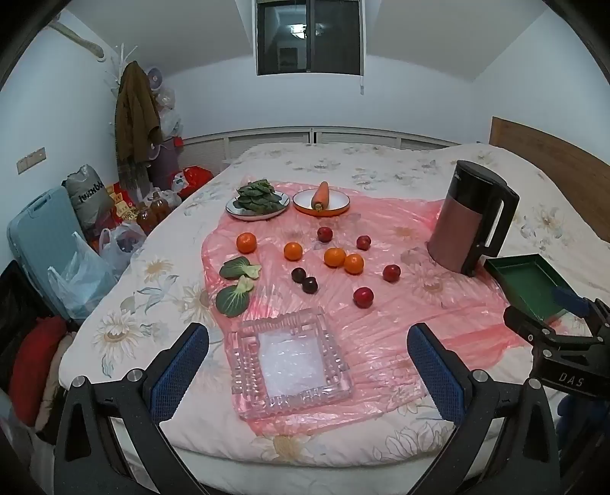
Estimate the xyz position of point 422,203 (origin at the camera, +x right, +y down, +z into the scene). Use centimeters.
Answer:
(38.1, -17.4, 68.2)

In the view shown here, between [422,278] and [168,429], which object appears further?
[422,278]

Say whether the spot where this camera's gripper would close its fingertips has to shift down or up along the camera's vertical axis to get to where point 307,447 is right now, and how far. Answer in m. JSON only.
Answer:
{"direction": "down", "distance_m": 0.179}

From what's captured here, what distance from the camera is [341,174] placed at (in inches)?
36.87

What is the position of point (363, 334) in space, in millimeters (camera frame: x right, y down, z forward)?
(86, 116, 328)

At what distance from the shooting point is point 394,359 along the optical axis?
0.284m

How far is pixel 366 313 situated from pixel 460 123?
2443 mm

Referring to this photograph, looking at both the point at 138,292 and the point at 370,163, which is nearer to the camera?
the point at 138,292

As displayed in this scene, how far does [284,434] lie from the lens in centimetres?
21.1

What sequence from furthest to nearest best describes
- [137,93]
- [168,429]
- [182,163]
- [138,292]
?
[182,163], [137,93], [138,292], [168,429]

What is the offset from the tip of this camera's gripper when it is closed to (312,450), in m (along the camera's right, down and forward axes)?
(0.008, 0.181, 0.064)

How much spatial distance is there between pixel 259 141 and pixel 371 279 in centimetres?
198.9

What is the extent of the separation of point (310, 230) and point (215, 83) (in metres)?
2.006

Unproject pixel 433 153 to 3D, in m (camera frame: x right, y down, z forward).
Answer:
(0.844, -0.690, 1.278)

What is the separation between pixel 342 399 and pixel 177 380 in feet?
0.781

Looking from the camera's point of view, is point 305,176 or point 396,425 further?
point 305,176

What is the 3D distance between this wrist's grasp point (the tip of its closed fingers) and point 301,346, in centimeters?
21.7

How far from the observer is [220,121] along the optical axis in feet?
5.978

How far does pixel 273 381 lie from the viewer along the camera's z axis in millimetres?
281

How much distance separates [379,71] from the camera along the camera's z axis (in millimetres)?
1511

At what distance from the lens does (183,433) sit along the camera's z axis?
0.197m

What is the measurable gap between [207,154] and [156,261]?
6.374ft

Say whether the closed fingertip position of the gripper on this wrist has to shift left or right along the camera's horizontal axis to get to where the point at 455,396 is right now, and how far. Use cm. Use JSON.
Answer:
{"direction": "right", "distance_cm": 4.9}

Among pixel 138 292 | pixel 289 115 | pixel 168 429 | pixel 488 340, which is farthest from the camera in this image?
pixel 289 115

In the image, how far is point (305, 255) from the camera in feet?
1.618

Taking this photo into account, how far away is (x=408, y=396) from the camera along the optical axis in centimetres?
23.5

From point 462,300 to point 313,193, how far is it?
546mm
